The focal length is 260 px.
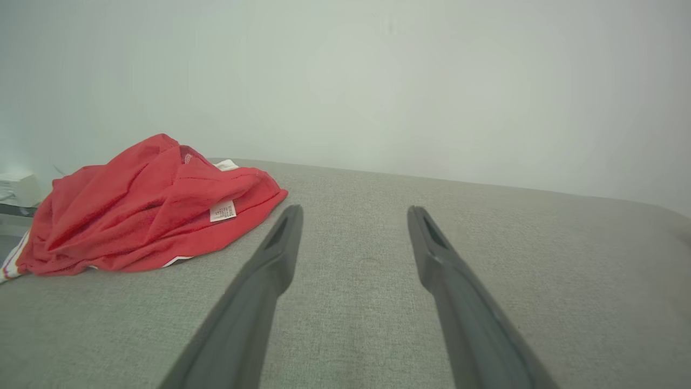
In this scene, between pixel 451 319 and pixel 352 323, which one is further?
pixel 352 323

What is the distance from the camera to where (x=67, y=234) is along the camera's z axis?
22.7 centimetres

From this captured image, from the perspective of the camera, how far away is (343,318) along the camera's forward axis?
0.695 ft

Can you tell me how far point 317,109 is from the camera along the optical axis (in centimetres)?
59.2

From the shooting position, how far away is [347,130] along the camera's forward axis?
613 millimetres

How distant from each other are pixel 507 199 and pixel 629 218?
0.205 meters

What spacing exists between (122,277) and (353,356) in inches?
8.50

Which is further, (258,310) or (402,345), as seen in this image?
(402,345)

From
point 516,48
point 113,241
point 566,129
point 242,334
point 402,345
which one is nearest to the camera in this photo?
point 242,334

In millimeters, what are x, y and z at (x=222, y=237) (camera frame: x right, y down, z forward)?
(-125, 33, 266)

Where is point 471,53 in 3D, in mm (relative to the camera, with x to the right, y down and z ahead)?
(261, -314, 528)

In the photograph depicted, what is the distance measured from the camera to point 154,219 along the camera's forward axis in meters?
0.249

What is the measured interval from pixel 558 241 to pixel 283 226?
371 millimetres

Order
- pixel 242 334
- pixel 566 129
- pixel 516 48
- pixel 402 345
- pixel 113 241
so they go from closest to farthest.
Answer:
1. pixel 242 334
2. pixel 402 345
3. pixel 113 241
4. pixel 516 48
5. pixel 566 129

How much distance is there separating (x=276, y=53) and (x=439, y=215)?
0.471m

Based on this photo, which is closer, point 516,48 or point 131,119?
point 516,48

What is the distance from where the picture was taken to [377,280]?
9.62 inches

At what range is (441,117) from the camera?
59.2cm

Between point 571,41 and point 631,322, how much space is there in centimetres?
56.4

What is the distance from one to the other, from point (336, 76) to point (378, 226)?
15.48 inches

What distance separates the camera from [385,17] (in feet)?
1.651

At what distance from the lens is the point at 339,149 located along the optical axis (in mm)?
635

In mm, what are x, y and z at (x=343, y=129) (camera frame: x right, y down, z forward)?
(-5, -179, 612)
